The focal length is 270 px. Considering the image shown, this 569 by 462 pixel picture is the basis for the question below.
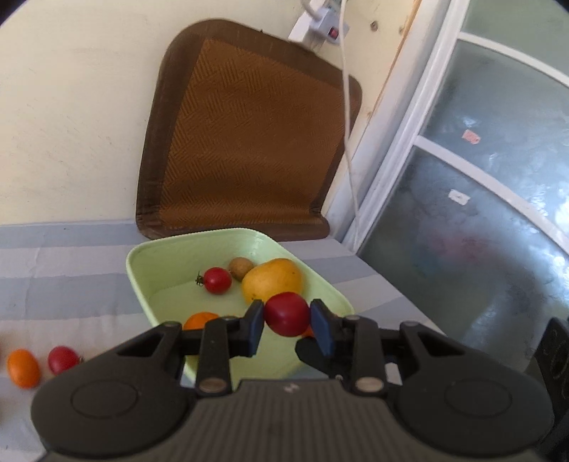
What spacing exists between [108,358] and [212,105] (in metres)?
0.338

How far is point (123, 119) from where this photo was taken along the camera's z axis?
266mm

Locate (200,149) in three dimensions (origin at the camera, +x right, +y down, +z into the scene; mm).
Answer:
(-128, -134, 343)

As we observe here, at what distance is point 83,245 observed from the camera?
0.260m

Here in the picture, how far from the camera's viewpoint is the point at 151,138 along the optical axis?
0.293 metres

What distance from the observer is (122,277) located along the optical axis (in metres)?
0.245

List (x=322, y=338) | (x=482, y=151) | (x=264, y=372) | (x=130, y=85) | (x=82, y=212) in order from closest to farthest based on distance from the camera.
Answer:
1. (x=322, y=338)
2. (x=264, y=372)
3. (x=130, y=85)
4. (x=82, y=212)
5. (x=482, y=151)

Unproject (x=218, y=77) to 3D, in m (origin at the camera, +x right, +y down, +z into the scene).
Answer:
(-0.094, -0.215, 0.284)

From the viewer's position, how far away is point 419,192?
48.3cm

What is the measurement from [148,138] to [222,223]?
0.185 metres

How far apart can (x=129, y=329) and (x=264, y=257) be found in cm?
17.4

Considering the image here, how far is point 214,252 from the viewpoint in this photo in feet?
0.957

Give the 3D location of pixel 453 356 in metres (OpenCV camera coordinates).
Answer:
(0.049, 0.034, 0.064)

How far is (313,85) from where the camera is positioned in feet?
1.214

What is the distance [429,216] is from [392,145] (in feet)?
0.539

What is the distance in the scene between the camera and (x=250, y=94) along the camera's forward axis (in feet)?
1.078

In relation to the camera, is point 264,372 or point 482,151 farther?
point 482,151

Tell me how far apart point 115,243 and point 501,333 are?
2.138 feet

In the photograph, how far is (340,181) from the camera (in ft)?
1.923

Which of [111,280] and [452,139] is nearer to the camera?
[111,280]

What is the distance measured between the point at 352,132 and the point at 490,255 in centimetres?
37.4

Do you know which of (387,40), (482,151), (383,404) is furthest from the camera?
(387,40)

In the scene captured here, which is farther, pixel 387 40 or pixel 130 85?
pixel 387 40
